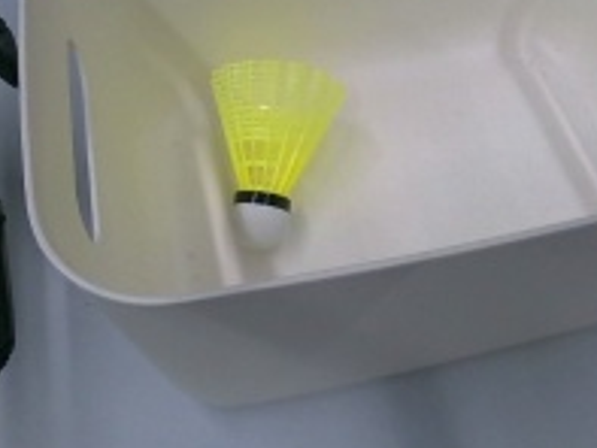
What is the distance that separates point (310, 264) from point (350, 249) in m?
0.02

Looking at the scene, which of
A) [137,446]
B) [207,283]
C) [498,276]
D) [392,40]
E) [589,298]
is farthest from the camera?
[392,40]

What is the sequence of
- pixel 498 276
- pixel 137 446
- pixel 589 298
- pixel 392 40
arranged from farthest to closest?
pixel 392 40 → pixel 137 446 → pixel 589 298 → pixel 498 276

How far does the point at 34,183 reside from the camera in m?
0.16

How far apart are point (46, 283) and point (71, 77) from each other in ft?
0.40

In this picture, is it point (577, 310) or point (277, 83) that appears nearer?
point (577, 310)

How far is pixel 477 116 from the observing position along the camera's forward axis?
13.54 inches

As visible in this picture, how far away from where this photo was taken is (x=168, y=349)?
18.9 cm

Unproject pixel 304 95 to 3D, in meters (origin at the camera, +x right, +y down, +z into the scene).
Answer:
(0.002, -0.059, 0.299)

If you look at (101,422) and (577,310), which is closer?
(577,310)

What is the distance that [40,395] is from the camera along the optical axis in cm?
28.8

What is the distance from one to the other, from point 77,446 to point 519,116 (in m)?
0.26

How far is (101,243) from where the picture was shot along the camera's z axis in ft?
0.72

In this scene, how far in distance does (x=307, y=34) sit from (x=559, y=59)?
0.14 meters

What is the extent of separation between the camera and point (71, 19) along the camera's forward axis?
0.24 meters

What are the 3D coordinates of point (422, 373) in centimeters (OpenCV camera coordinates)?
(5.3, 6.4, 29.1)

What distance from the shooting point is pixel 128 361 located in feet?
0.97

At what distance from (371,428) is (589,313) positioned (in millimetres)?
98

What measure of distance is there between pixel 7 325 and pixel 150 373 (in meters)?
0.21

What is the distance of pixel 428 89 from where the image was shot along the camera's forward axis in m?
0.35

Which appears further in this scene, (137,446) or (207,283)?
(207,283)

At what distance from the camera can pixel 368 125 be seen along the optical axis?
0.34m

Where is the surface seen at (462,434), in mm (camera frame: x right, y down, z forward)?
(66, 85, 280)
